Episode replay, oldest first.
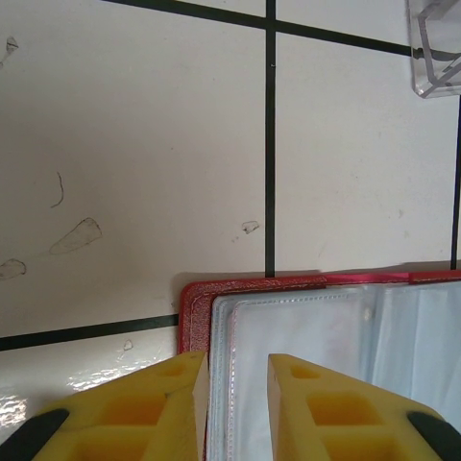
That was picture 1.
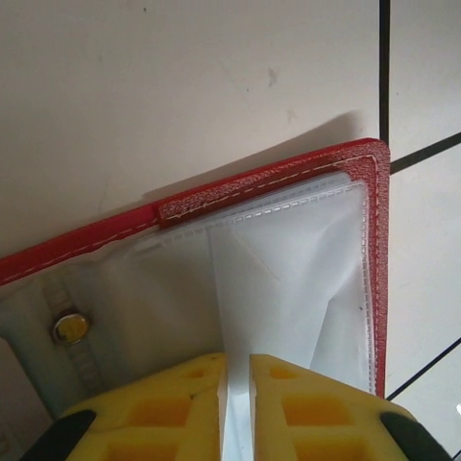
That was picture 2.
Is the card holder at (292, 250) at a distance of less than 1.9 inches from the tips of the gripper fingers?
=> yes
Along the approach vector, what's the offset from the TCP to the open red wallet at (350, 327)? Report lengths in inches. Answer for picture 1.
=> ~2 inches
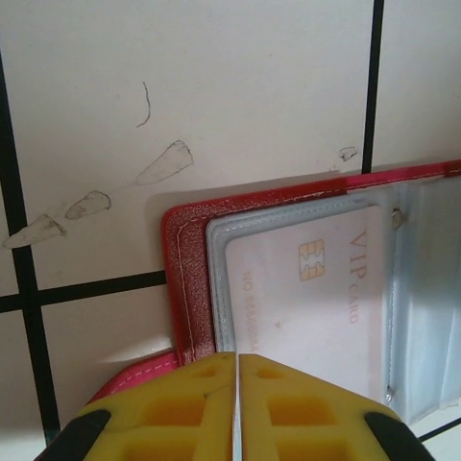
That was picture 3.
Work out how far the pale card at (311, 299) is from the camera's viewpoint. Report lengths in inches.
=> ~5 inches
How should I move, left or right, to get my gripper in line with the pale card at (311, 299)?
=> right
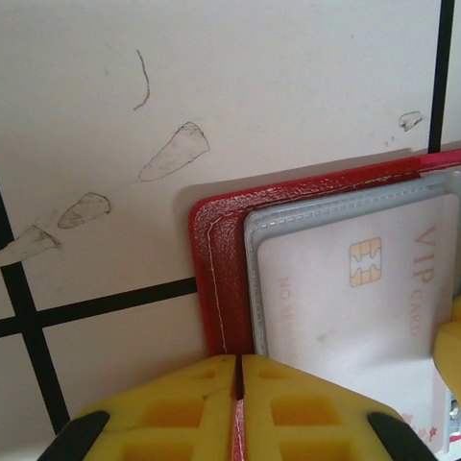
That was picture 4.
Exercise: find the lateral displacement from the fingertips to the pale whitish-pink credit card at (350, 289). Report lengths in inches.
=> right: 1 inch
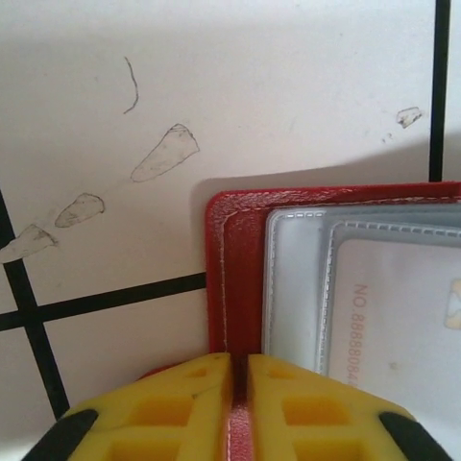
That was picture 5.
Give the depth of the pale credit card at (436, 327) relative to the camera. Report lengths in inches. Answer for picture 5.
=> ~3 inches
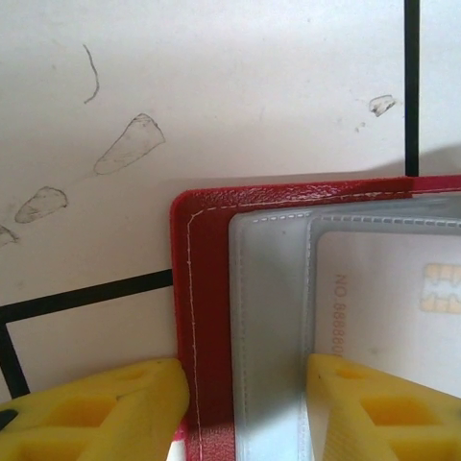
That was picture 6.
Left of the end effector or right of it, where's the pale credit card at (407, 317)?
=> right
